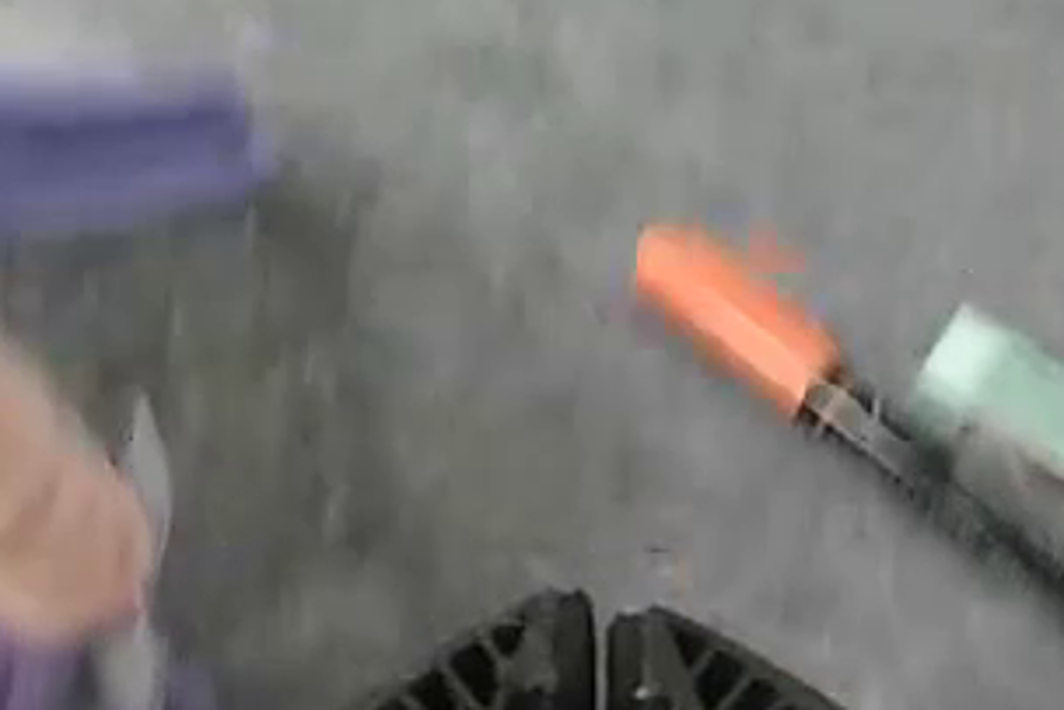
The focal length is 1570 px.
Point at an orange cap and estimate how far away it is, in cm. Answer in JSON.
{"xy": [698, 278], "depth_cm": 27.9}
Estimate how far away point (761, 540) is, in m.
0.266
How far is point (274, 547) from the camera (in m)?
0.256
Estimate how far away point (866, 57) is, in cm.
32.5
